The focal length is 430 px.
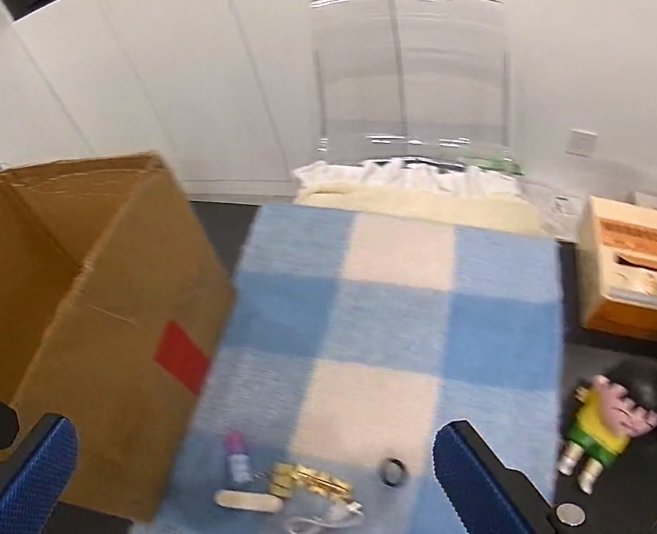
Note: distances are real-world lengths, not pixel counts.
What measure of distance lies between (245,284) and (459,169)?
0.680 meters

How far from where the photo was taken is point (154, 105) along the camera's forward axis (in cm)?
136.1

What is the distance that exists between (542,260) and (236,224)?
0.399m

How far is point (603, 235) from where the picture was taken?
0.407 metres

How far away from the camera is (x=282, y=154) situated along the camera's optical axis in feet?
4.805

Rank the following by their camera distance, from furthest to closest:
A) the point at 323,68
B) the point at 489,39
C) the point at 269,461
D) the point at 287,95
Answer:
the point at 287,95, the point at 323,68, the point at 489,39, the point at 269,461

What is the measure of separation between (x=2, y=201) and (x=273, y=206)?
361mm

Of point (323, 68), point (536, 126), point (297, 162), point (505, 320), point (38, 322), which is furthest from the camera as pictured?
point (297, 162)

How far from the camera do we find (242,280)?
0.514m

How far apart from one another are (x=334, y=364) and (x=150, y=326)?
0.628ft

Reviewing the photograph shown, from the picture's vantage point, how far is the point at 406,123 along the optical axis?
1.097 metres

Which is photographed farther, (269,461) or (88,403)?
(269,461)

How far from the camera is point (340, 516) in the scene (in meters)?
0.344

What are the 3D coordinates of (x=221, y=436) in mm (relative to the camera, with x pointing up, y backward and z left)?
(-172, -404, 105)

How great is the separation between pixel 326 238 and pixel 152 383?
0.280 m

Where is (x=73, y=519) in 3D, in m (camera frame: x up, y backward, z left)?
(-0.283, -0.357, 0.275)

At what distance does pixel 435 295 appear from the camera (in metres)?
0.467

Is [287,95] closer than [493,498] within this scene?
No

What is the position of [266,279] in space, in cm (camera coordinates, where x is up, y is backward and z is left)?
(-1.4, -51.2, 7.5)

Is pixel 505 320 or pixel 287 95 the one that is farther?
pixel 287 95

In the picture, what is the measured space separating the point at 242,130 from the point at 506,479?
1.452m

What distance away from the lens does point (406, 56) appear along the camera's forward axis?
0.939 metres

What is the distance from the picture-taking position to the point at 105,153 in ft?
5.295
